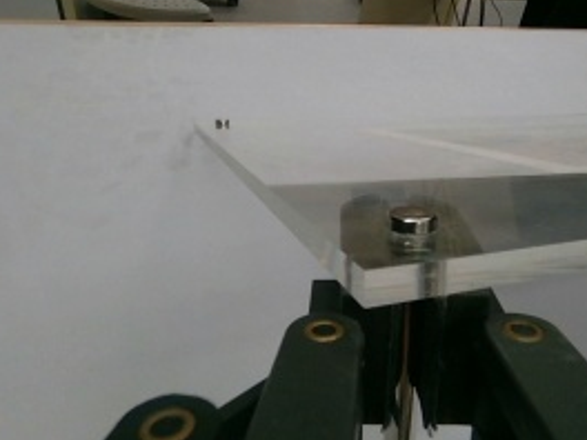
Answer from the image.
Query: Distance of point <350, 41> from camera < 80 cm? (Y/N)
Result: Y.
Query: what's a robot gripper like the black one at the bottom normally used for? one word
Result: Grasping
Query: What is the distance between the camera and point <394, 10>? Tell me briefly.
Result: I'd say 178.2 cm.
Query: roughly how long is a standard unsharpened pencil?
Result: About 19 cm, or 7.5 inches.
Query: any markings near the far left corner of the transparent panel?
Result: Yes, there are a couple of small dark marks near that corner.
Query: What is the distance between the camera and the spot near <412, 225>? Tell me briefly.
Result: 8.6 cm from the camera.
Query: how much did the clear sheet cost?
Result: Can't tell the price of the clear sheet from a photo.
